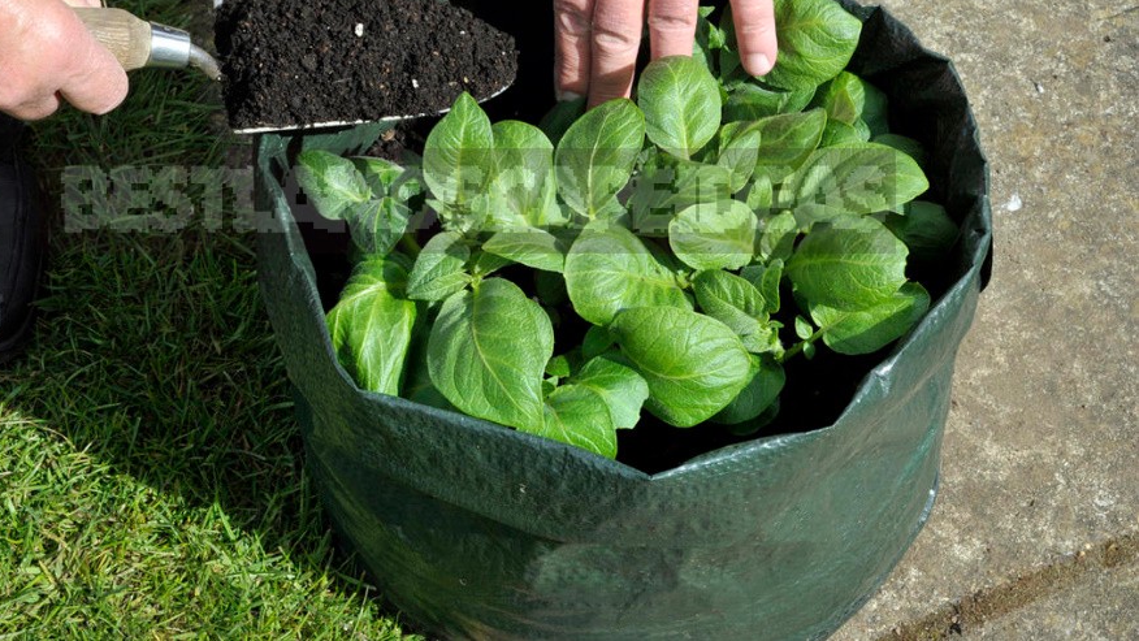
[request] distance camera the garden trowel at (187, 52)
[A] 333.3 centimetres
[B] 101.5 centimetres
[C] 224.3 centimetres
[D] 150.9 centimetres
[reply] [B] 101.5 centimetres
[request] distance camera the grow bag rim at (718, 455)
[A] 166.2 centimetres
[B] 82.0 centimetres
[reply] [B] 82.0 centimetres
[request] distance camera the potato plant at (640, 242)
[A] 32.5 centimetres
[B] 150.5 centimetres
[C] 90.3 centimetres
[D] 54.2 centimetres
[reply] [C] 90.3 centimetres
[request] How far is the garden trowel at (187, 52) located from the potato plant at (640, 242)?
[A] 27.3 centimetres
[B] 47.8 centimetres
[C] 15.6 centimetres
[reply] [A] 27.3 centimetres
